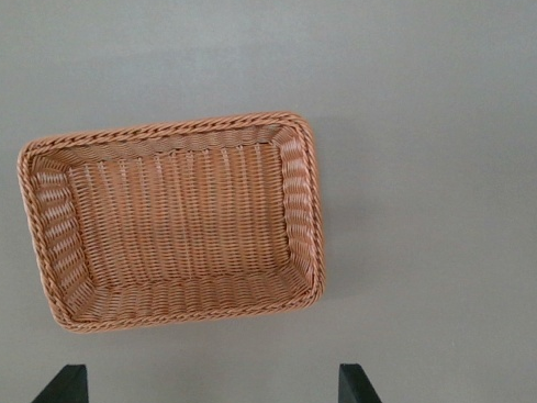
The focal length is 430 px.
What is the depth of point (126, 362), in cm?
60.8
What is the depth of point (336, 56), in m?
0.527
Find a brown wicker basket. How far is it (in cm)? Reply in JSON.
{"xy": [163, 131], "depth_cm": 48.4}
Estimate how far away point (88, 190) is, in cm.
55.2
